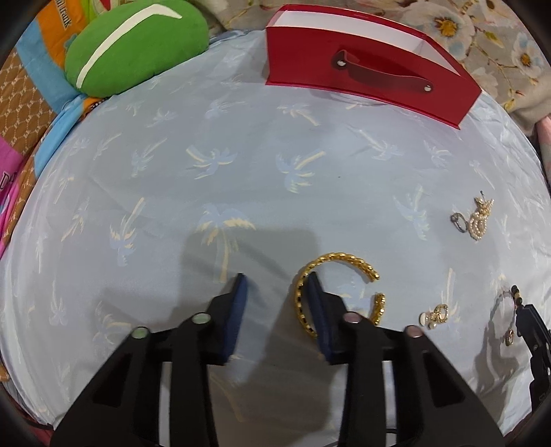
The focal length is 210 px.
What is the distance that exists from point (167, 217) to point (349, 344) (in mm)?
148

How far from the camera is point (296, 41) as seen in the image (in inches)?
7.31

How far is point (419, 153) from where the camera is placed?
18.6cm

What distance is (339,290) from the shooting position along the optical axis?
0.124 meters

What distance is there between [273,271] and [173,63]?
466mm

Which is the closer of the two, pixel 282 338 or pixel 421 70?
pixel 282 338

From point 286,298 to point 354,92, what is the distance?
0.277m

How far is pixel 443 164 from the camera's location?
18.1 cm

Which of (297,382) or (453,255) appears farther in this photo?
(453,255)

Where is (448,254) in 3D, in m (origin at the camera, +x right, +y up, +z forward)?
(0.144, -0.026, 0.131)

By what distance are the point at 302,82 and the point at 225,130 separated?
0.140 m

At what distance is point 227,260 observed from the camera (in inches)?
5.27

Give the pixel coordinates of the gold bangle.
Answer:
(336,289)

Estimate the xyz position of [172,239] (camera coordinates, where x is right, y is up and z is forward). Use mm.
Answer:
(-75, -11, 141)

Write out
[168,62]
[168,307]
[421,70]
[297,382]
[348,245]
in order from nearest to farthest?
[297,382]
[168,307]
[348,245]
[421,70]
[168,62]

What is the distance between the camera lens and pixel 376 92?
0.751 feet

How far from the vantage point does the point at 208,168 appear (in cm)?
17.2

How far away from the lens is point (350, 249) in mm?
137
